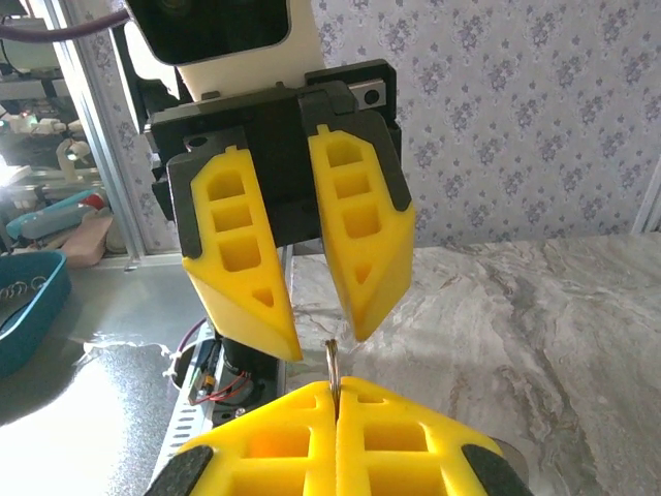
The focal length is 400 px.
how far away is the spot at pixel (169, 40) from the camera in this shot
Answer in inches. 4.4 in
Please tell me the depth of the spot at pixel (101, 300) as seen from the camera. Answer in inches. 25.7 in
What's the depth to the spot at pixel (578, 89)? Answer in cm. 68.3 cm
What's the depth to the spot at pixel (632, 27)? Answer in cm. 63.9 cm
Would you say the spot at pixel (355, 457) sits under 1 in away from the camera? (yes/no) no
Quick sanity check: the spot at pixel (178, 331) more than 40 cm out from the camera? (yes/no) yes
